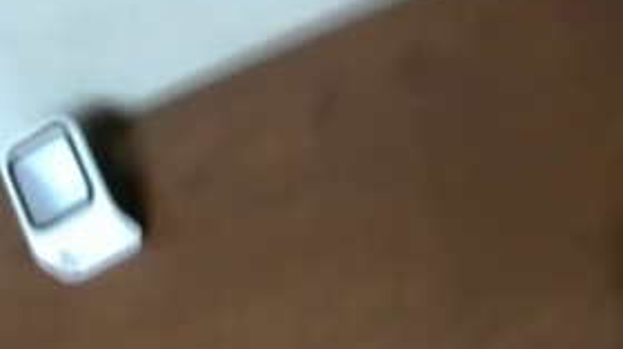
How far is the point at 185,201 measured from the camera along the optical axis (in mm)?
674

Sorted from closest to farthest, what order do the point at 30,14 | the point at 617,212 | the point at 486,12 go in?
1. the point at 617,212
2. the point at 30,14
3. the point at 486,12

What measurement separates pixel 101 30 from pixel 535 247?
0.402m

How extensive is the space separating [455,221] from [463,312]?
7.1cm

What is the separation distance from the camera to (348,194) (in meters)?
0.622

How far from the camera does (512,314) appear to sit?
1.781 ft

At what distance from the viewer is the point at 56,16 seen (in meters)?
0.596

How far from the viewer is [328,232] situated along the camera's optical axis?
61.5 centimetres

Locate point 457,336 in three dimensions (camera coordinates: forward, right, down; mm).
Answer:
(550, 106, 118)

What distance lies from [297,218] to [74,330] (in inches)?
9.24

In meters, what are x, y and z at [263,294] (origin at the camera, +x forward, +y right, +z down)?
(0.614, -0.041, 0.100)

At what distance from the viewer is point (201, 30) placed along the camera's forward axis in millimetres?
655

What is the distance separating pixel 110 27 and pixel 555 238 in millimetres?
405

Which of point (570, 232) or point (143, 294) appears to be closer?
point (570, 232)

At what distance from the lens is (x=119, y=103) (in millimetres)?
720

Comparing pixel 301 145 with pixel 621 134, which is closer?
pixel 621 134

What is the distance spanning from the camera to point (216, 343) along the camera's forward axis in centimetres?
61.2

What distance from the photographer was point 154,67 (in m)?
0.684

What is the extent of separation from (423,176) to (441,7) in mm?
164

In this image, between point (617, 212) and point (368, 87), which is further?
point (368, 87)

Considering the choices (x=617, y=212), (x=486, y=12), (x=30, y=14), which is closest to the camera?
(x=617, y=212)

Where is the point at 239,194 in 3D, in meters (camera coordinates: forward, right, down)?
(0.659, -0.067, 0.017)
